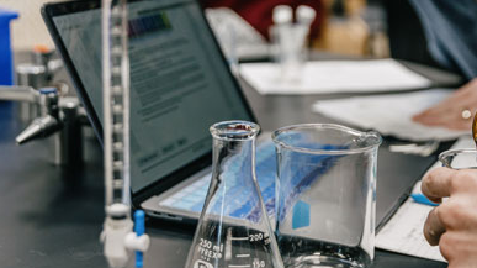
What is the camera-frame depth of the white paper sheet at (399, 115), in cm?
156.5
